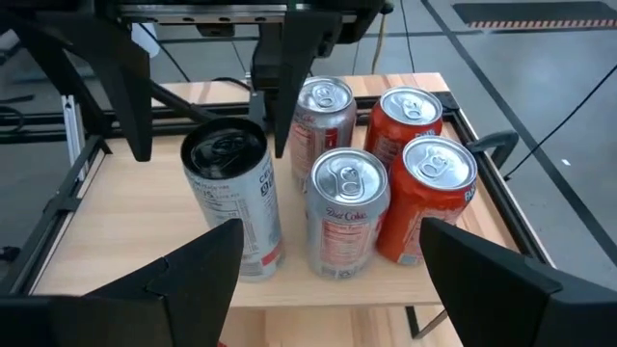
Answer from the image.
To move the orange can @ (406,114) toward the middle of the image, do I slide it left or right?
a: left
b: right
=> a: left
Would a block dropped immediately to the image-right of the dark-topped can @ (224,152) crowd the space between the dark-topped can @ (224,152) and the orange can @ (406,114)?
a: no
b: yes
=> b: yes
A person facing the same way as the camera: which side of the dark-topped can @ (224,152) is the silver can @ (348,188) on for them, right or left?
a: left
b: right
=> b: right
